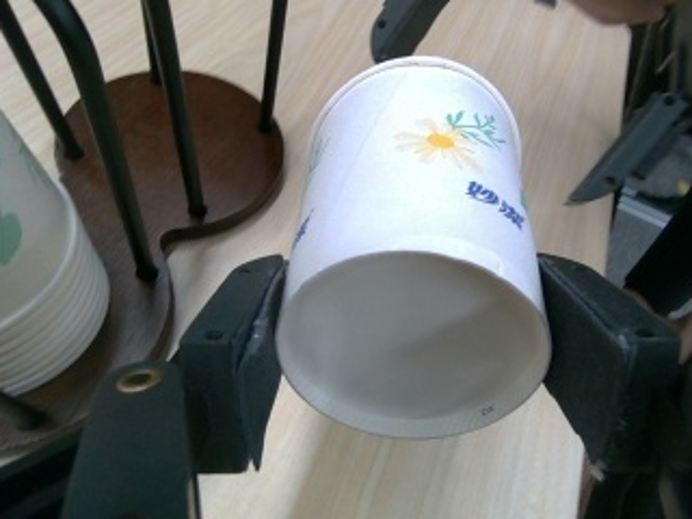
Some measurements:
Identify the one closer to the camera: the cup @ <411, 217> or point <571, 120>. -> cup @ <411, 217>
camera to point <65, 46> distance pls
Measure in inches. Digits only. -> 4.3
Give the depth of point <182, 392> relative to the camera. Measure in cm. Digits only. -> 6.3
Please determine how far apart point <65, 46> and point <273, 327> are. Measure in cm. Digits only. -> 8.4
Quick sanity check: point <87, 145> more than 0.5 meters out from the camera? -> no
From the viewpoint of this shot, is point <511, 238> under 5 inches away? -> yes
